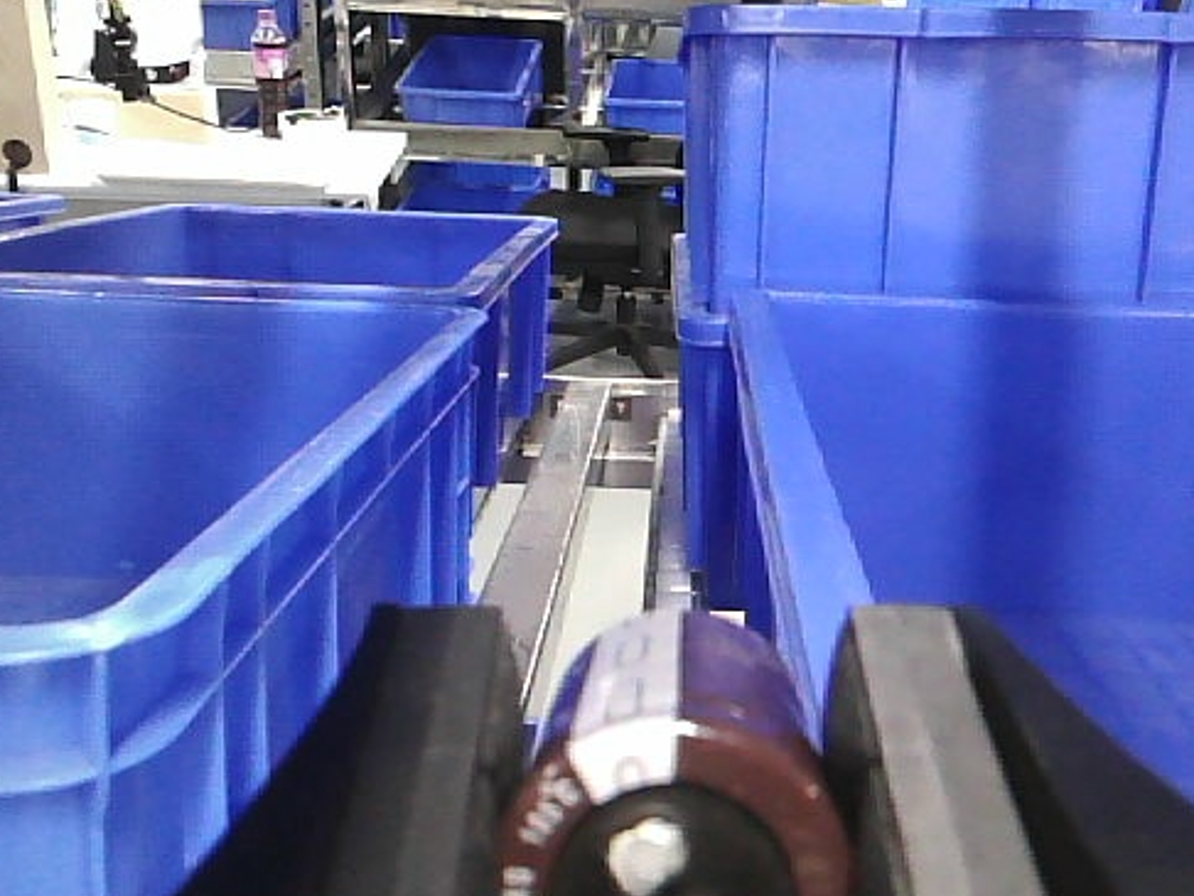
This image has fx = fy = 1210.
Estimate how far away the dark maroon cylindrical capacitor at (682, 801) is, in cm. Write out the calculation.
True size ~ 2.4 cm
Opposite edges: (514, 801), (829, 801)
Apparent size = 829 - 514 = 315 px
Depth = focal length * true size / apparent size = 1210 * 2.4 / 315 = 9.2 cm
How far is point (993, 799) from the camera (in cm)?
8.7
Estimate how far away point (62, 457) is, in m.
0.647
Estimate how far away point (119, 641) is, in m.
0.240
